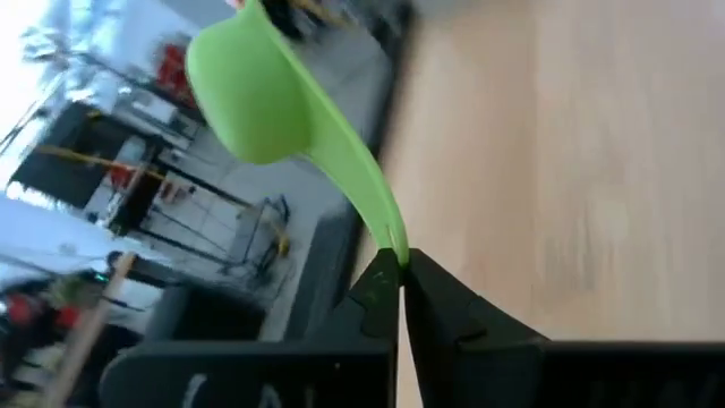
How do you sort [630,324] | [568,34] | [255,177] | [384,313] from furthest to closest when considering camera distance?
[255,177] > [568,34] > [630,324] > [384,313]

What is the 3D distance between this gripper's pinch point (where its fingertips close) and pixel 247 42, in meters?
0.090

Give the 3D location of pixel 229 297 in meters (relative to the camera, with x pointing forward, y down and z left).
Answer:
(2.155, 0.530, 0.801)

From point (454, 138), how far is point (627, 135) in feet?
0.412

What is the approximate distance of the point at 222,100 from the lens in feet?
0.409

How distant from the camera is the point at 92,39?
3773 millimetres

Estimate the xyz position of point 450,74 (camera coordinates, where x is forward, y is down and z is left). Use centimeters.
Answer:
(33.8, -12.3, -7.8)

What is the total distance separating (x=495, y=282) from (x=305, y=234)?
2.187 meters

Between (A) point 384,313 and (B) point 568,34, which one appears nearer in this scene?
(A) point 384,313

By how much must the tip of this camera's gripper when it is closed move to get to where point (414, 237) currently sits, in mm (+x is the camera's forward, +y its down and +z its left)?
(171, 4, -27)

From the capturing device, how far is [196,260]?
9.025 ft

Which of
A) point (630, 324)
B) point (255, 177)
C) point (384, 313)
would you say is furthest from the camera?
point (255, 177)

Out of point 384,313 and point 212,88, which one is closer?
point 384,313

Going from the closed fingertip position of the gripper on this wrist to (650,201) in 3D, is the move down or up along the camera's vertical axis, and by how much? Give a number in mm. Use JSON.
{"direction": "up", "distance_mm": 22}

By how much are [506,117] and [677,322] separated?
16.2 cm

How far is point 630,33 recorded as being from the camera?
0.210 metres

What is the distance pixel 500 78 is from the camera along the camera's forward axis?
28.2 cm

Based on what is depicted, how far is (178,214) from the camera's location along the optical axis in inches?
108.74

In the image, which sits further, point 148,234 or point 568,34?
point 148,234

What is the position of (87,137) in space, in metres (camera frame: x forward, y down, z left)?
(2.152, -0.414, 1.646)

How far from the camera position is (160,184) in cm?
239.6

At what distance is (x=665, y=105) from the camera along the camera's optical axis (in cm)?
17.8

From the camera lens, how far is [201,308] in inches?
79.06

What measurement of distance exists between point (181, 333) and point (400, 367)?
6.676ft

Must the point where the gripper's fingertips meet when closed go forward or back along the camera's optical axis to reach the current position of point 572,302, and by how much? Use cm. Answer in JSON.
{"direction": "forward", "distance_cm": 6.2}

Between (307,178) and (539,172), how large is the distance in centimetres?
255.2

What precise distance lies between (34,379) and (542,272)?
2503 millimetres
